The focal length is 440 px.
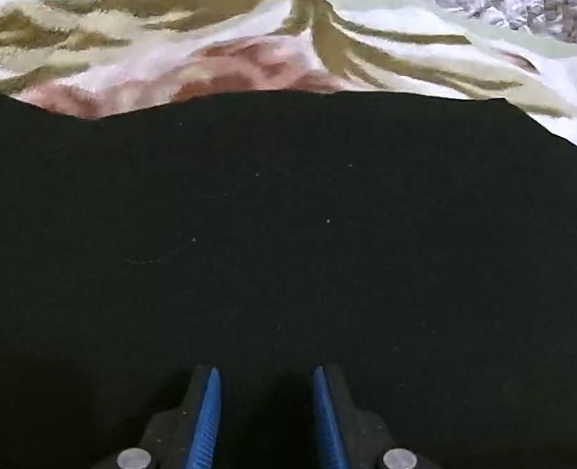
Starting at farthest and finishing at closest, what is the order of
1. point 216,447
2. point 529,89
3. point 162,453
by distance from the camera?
point 529,89
point 216,447
point 162,453

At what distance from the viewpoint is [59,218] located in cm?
14.3

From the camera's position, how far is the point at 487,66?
1.011 feet

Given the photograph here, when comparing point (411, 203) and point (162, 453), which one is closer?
point (162, 453)

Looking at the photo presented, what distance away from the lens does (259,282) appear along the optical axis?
0.14 m

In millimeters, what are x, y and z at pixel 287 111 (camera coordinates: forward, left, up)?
(200, 0, 58)

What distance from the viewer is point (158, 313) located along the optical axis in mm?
128

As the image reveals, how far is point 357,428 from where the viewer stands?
0.286 feet

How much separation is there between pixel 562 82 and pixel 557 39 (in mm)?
192

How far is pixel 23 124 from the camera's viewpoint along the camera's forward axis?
173 mm

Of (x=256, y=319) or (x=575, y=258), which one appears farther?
(x=575, y=258)

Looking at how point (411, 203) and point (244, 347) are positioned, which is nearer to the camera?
point (244, 347)

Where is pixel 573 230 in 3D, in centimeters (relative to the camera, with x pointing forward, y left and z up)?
(18.4, -14.1, 0.4)

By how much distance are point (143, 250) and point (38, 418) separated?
65 millimetres

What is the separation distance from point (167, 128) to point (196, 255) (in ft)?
0.24

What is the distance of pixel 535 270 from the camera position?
162 mm

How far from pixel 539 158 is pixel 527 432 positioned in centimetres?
16.0

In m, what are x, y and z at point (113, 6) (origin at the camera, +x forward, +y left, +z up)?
(0.264, 0.122, 0.165)

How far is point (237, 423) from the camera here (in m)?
0.11

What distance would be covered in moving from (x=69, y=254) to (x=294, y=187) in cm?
8.7

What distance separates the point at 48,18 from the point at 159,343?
9.28 inches

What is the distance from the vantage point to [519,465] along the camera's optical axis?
0.11 m

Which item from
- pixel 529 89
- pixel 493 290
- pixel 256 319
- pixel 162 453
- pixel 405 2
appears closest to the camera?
pixel 162 453
